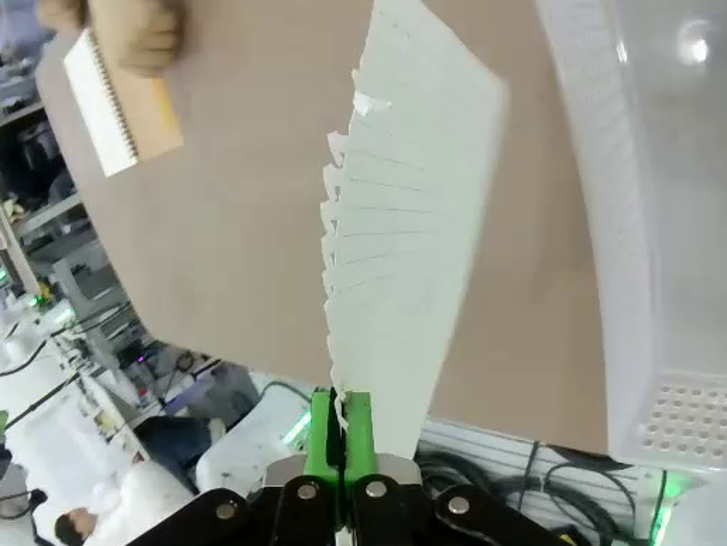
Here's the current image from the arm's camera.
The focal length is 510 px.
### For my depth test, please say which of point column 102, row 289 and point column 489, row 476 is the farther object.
Point column 102, row 289.

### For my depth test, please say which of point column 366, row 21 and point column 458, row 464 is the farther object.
Point column 458, row 464.

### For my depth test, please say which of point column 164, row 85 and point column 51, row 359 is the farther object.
Point column 51, row 359.

